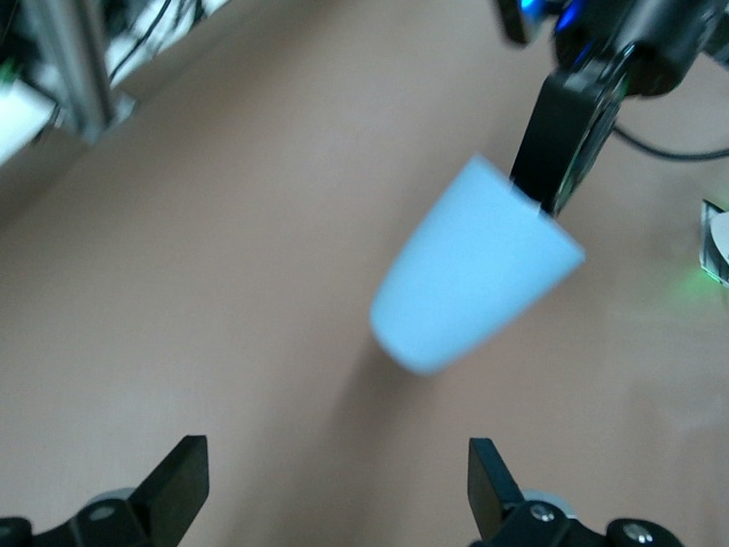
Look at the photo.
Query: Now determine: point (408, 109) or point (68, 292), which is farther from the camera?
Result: point (408, 109)
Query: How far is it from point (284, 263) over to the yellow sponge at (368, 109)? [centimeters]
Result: No yellow sponge visible.
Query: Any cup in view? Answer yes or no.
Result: Yes.
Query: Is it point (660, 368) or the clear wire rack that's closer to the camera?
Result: Clear wire rack not found.
